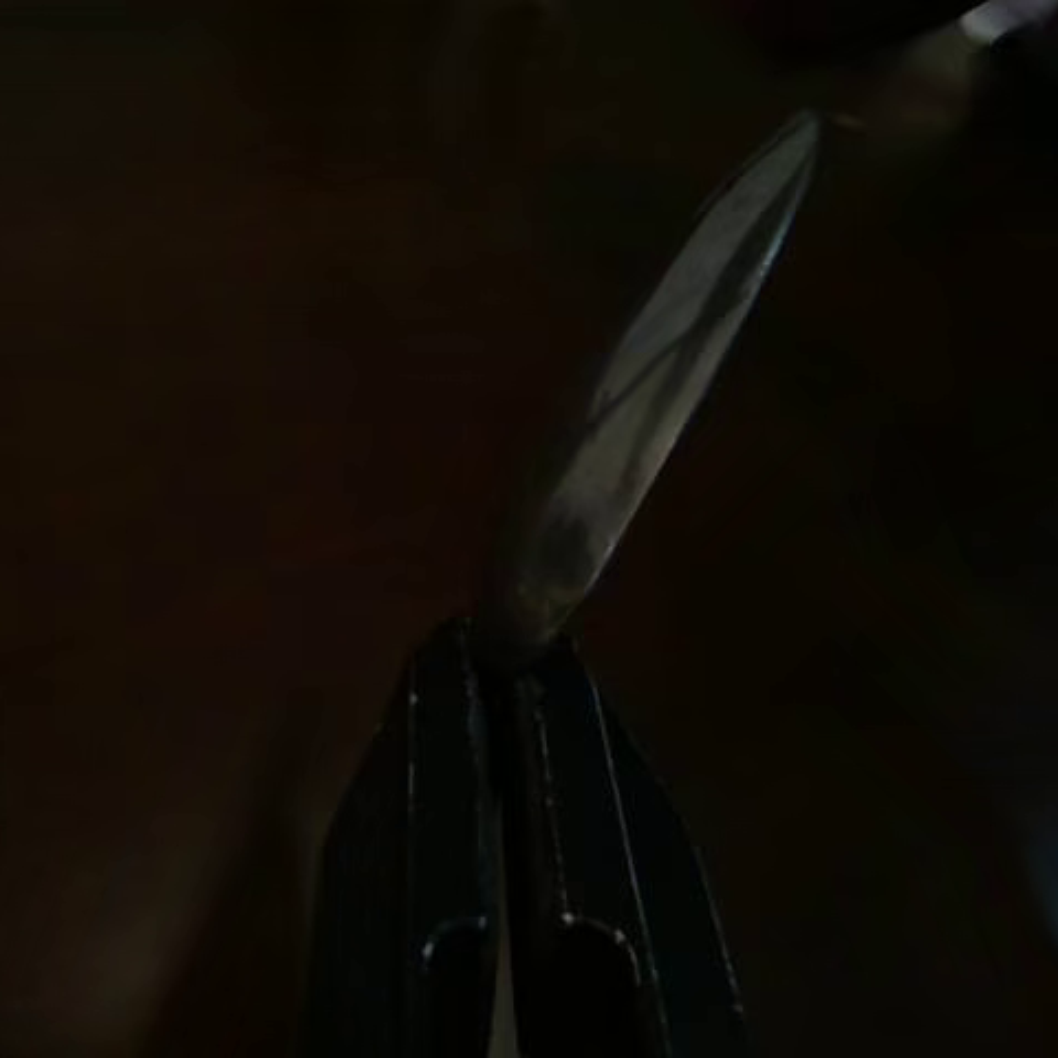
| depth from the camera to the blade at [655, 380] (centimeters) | 7 |
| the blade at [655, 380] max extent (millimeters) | 60 |
